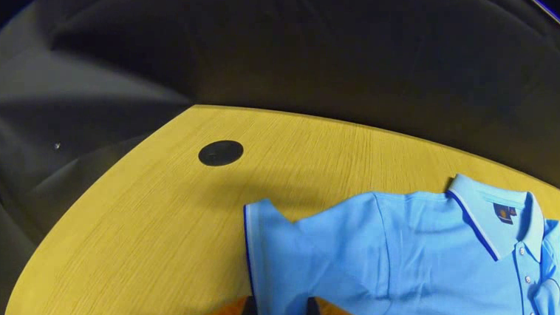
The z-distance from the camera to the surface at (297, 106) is 13.4 inches.
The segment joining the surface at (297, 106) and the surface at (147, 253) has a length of 11.2 inches.
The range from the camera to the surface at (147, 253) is 5.9 inches.
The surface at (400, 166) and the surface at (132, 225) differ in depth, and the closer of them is the surface at (132, 225).
